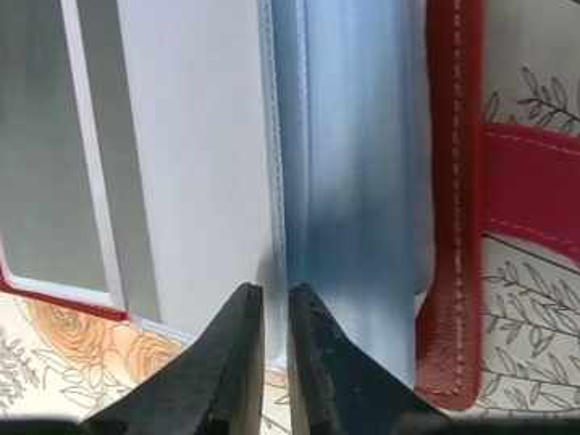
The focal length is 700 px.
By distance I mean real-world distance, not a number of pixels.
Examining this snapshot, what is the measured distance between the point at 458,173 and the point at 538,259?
0.02 metres

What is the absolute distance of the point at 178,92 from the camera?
0.15 meters

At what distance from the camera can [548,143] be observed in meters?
0.12

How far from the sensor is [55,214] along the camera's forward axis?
18.8 cm

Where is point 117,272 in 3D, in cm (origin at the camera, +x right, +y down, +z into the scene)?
(-4.4, 1.4, 17.9)

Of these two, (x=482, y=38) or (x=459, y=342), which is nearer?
(x=482, y=38)

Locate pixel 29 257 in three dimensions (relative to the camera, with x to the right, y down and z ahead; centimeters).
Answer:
(-7.6, 1.2, 20.3)

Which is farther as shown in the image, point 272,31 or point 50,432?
point 272,31

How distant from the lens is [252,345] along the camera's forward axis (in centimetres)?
11.7

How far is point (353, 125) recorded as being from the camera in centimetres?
13.2

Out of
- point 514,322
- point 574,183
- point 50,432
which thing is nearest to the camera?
point 50,432

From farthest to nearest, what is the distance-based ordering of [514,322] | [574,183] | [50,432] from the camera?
[514,322], [574,183], [50,432]

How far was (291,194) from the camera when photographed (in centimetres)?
14.2

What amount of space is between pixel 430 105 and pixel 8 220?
13.4 cm

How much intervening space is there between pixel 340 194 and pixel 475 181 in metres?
0.03

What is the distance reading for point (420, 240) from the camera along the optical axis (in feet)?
0.44

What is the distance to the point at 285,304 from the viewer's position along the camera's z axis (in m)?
0.15

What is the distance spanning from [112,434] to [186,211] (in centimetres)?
8.9

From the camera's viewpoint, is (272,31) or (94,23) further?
(94,23)

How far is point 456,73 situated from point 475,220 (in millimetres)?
28

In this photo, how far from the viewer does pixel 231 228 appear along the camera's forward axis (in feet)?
0.50

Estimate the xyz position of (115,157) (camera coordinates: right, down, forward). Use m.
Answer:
(-0.042, -0.014, 0.165)
